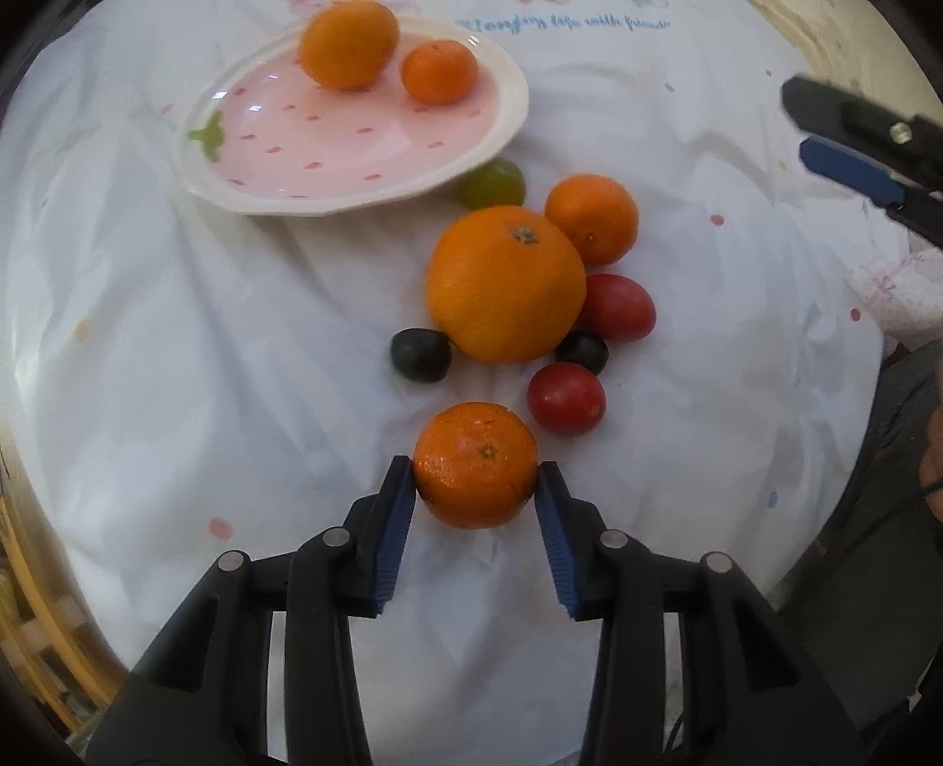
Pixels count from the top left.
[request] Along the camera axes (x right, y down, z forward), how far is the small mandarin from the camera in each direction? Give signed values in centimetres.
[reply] (0.1, 2.5, 10.4)
